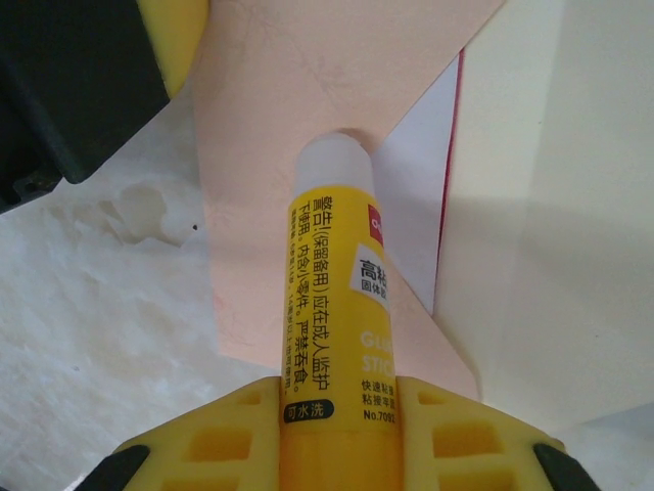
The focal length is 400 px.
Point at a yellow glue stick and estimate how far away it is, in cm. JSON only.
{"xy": [339, 418], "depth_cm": 7.1}
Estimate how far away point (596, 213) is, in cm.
10.6
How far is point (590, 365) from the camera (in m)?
0.121
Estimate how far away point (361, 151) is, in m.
0.113
